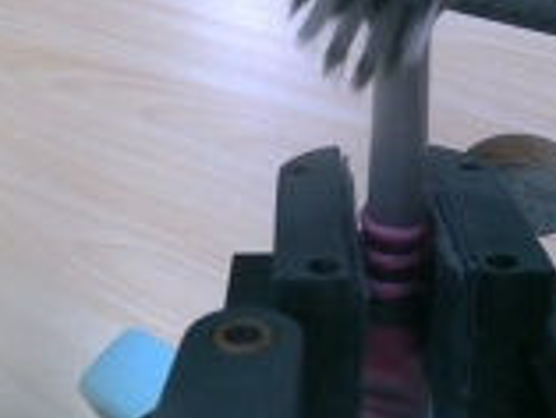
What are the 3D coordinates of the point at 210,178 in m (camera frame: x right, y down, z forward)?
(-0.026, -0.012, 0.308)

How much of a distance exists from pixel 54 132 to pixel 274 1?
12.2cm

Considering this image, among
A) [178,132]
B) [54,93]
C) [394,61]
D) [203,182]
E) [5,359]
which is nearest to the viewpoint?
[394,61]

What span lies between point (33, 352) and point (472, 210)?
0.215m

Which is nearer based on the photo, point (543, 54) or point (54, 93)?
point (543, 54)

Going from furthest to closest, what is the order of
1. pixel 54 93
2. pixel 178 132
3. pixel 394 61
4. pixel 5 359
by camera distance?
pixel 54 93 > pixel 178 132 > pixel 5 359 > pixel 394 61

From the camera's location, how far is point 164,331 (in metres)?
0.267

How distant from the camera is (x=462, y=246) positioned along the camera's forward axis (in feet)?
0.268

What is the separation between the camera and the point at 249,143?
0.317 meters

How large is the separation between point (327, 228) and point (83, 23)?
13.01 inches

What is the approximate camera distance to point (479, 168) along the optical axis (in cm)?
10.1

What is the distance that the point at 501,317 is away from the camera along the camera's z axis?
0.253 ft

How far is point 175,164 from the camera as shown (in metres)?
0.315

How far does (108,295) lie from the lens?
0.279 metres

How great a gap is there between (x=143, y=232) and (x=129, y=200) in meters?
0.018

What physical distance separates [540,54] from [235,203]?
0.147 metres

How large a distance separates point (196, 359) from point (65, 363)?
8.27 inches

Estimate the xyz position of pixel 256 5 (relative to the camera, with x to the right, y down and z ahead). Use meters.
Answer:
(-0.010, -0.100, 0.374)

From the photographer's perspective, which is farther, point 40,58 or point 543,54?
point 40,58

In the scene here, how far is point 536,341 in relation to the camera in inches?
3.06

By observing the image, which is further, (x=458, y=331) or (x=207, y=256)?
(x=207, y=256)

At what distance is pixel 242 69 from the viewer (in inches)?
13.62

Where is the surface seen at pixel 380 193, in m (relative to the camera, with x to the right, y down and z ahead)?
(0.012, -0.002, 0.087)
